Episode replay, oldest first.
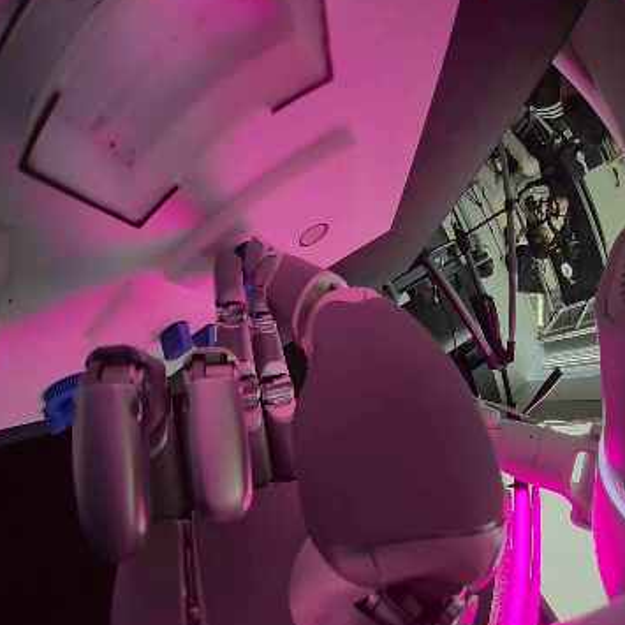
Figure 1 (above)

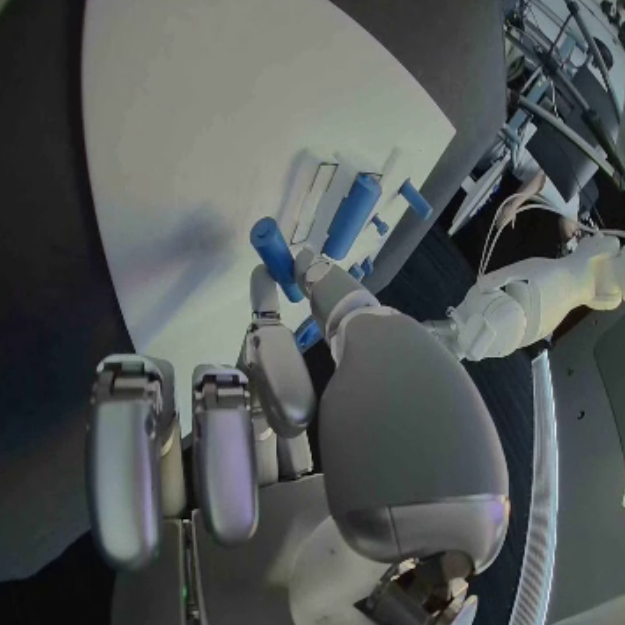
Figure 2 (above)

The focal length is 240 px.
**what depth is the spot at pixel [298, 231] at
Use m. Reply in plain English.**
The range from the camera to the spot at pixel [298, 231] is 0.171 metres.

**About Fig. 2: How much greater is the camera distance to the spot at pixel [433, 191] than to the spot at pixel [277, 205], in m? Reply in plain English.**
With the spot at pixel [277, 205] set to zero depth, the spot at pixel [433, 191] sits at 0.253 metres.

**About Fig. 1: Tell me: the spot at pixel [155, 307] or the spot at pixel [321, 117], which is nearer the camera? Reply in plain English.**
Between the spot at pixel [321, 117] and the spot at pixel [155, 307], the nearer to the camera turns out to be the spot at pixel [321, 117].

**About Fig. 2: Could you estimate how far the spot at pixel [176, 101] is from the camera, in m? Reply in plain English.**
The spot at pixel [176, 101] appears at a camera distance of 0.068 metres.

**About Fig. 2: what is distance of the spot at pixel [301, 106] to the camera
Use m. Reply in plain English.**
The z-distance from the camera to the spot at pixel [301, 106] is 0.110 metres.

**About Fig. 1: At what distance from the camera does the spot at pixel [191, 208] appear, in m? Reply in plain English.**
The distance from the camera to the spot at pixel [191, 208] is 0.092 metres.

